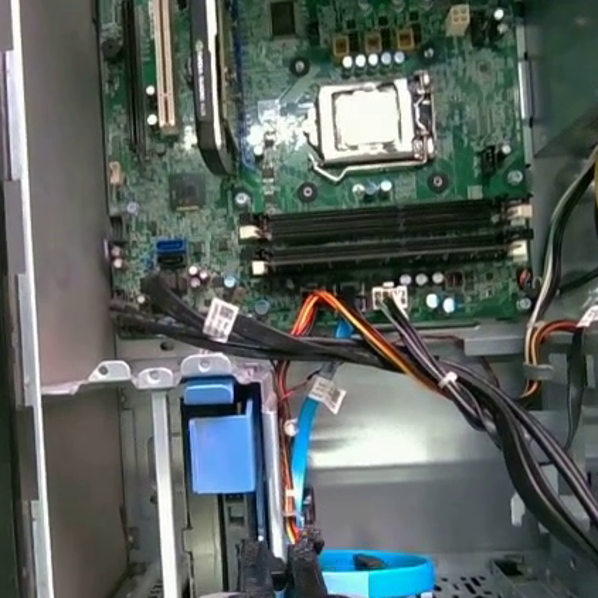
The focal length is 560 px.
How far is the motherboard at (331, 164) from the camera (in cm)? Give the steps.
Physical size ≈ 24.4 cm
Edge pixels: (106, 164), (526, 164)
Size in the image = 526 - 106 = 420 px
Distance = focal length × physical size / size in the image = 560 × 24.4 / 420 = 32.5 cm
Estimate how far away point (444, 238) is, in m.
0.312
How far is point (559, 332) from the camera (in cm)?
28.7
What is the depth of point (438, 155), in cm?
32.1
